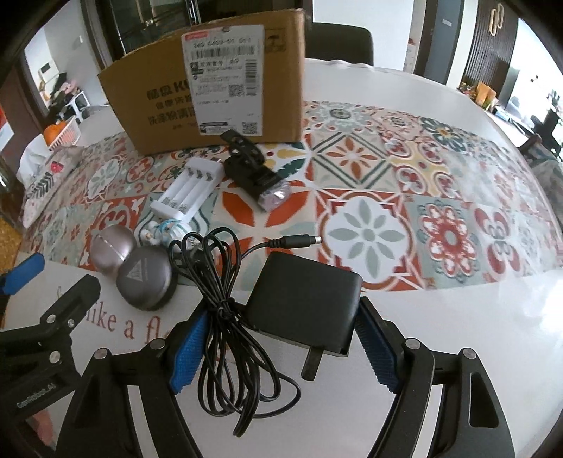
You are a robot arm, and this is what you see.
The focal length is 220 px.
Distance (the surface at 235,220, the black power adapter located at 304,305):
0.117 m.
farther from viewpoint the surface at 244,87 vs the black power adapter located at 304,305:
The surface at 244,87.
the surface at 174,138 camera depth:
0.220 m.
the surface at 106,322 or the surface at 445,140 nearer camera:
The surface at 106,322.
